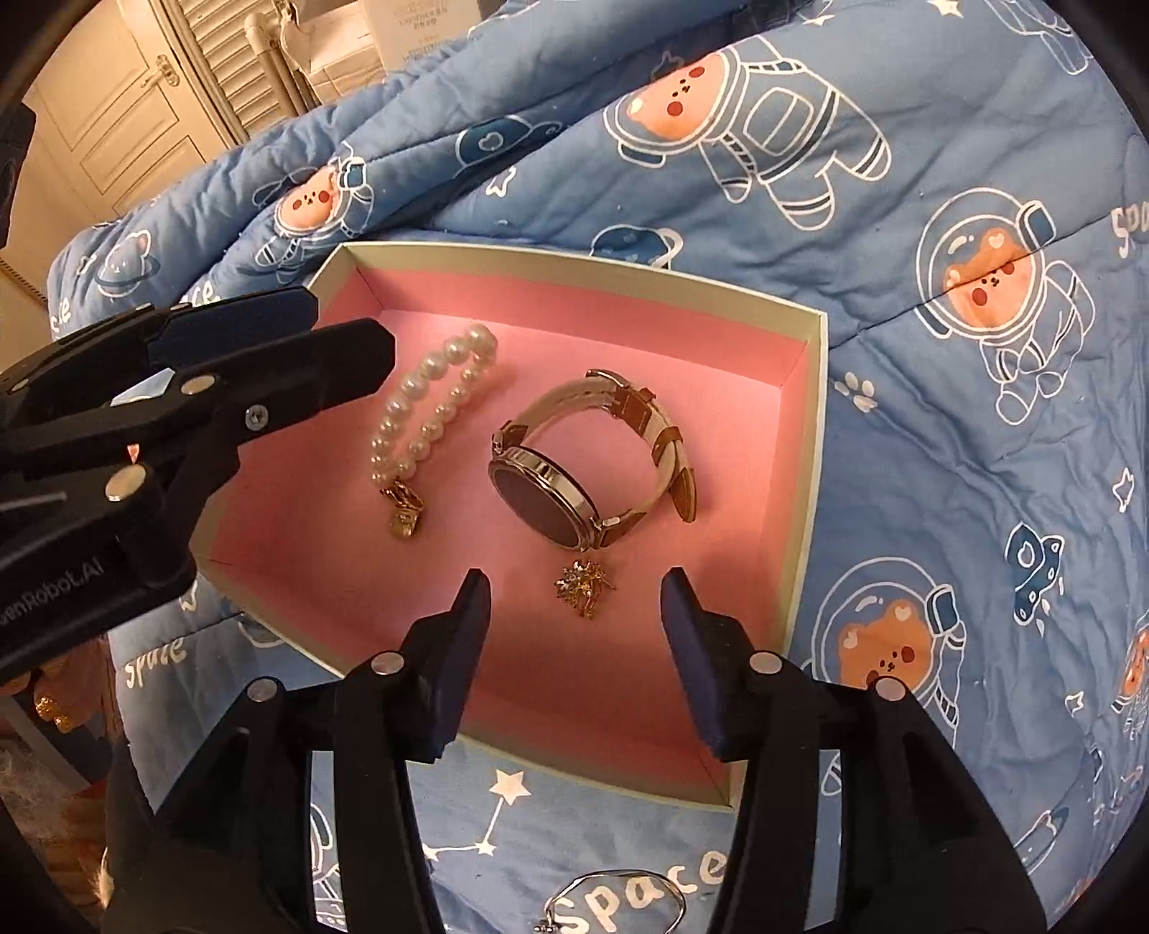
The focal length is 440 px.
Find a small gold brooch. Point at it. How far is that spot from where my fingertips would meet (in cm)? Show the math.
Where the fingertips would meet: pixel (577, 585), depth ≈ 12.9 cm
Small gold brooch: pixel (584, 588), depth ≈ 14.2 cm
Ahead = object depth − fingertip depth = 14.2 − 12.9 = 1.3 cm
Right of the fingertips ≈ 0.3 cm
Down from the fingertips ≈ 0.4 cm
Distance = √(ahead² + right² + down²) = √(1.3² + 0.3² + 0.4²) = 1.4 cm
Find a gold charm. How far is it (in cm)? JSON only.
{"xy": [405, 521], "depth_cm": 15.8}
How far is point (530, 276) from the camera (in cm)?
15.4
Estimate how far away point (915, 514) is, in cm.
13.9
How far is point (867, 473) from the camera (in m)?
0.147
